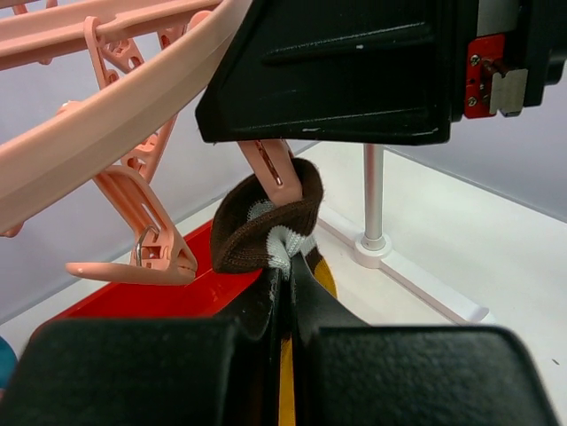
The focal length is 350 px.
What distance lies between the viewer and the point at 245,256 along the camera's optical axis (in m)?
0.12

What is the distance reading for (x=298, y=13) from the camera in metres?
0.09

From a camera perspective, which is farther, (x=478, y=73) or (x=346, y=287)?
(x=346, y=287)

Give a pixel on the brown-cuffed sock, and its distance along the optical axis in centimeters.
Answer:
(266, 226), 12.4 centimeters

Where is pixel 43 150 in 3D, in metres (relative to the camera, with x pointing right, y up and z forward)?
(-0.052, 0.014, 0.073)

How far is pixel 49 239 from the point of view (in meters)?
0.56

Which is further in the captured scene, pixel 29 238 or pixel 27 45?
pixel 29 238

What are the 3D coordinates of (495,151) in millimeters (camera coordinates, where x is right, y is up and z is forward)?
(383, 117, 636)

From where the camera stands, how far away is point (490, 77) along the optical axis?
0.08 metres

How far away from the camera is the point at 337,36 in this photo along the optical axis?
0.09 meters

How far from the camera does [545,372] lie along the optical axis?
1.258 ft

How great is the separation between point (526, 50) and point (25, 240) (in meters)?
0.67

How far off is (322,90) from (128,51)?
9.2 centimetres

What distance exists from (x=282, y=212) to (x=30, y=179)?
74 mm

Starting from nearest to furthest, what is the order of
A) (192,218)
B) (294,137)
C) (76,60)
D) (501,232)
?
(294,137) < (76,60) < (501,232) < (192,218)

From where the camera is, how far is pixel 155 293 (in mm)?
511

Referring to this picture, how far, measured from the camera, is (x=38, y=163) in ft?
0.24

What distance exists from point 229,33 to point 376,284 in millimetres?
449
